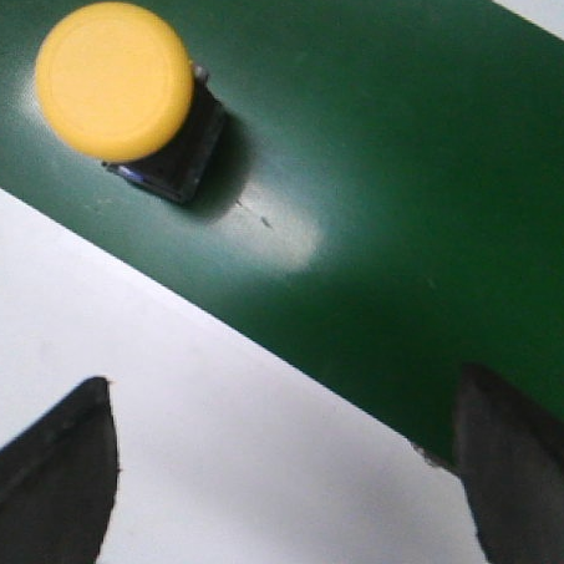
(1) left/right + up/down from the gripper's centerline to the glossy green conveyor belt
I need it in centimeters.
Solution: 5.5 cm to the right; 1.4 cm up
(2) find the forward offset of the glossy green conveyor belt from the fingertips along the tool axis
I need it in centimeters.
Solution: 11.8 cm
